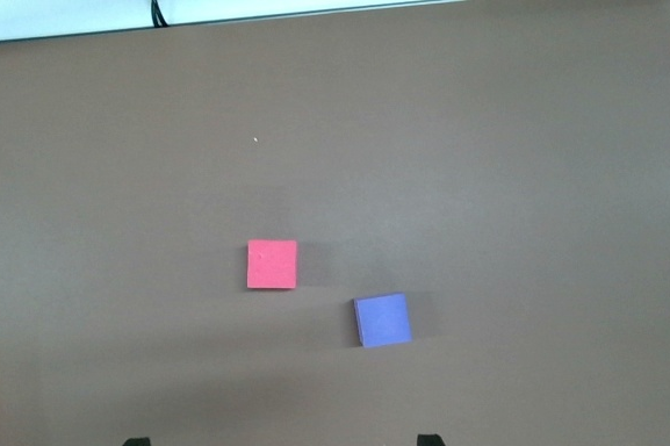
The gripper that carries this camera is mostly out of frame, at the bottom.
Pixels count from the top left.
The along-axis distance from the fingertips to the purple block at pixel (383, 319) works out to 15 in.
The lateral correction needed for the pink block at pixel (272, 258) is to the left.
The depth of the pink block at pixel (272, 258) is 22 in.
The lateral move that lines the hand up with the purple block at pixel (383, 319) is 4 in right.
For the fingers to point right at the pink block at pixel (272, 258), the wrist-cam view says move up.
